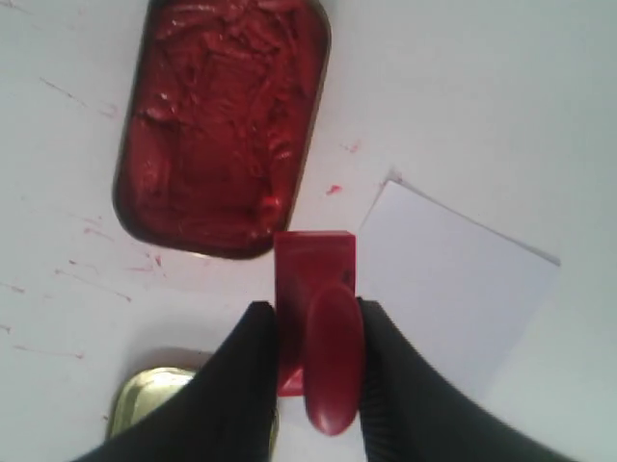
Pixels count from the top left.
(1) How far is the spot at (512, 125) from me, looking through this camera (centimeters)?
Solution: 25.0 centimeters
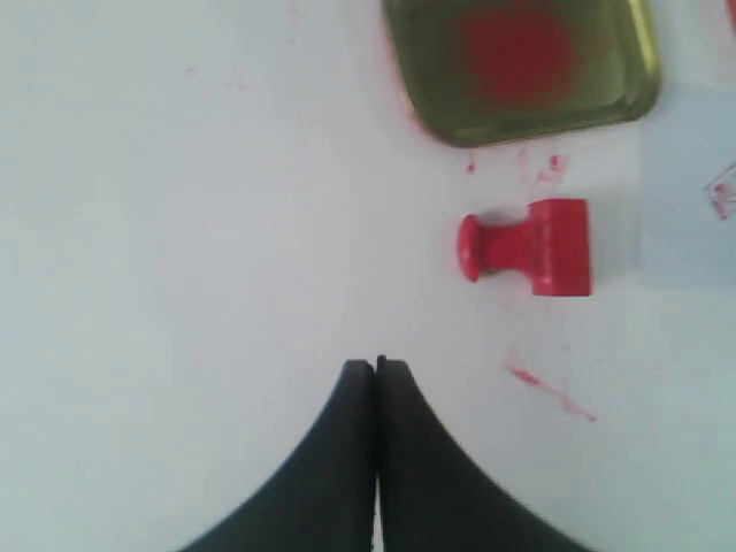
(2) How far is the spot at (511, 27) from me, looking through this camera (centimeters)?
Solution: 25.9 centimeters
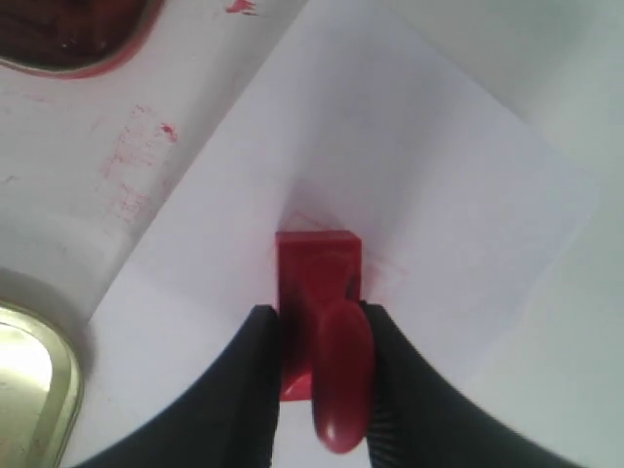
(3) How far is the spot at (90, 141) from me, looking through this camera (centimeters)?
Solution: 14.5 centimeters
